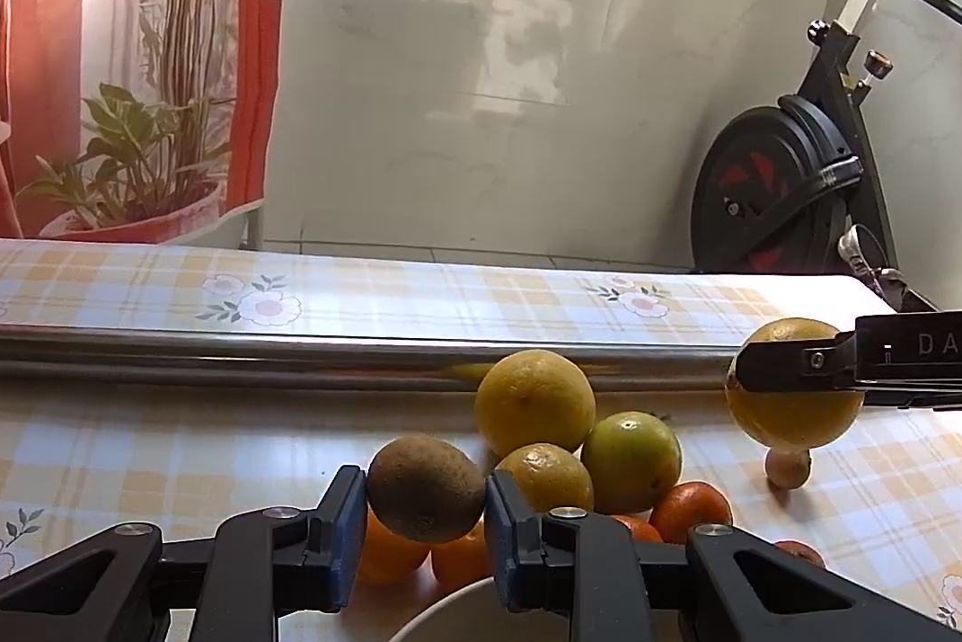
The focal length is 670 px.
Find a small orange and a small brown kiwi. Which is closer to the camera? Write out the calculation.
Small orange: pixel (386, 557), depth ~ 23.6 cm
Small brown kiwi: pixel (426, 488), depth ~ 14.2 cm
Compare the depths: 14.2 < 23.6
Closer to the camera: small brown kiwi
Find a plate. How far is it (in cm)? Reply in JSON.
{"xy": [461, 635], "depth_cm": 21.4}
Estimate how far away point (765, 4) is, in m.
1.318
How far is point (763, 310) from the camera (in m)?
0.510
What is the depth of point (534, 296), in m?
0.468
